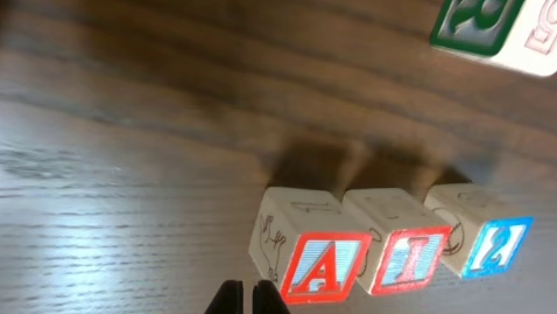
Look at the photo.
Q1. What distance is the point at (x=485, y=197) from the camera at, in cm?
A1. 17.4

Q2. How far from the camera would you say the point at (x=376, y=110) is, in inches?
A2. 5.9

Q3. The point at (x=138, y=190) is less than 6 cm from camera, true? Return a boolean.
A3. false

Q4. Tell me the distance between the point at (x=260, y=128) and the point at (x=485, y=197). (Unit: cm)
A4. 11.0

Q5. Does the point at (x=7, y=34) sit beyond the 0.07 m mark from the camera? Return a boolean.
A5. true

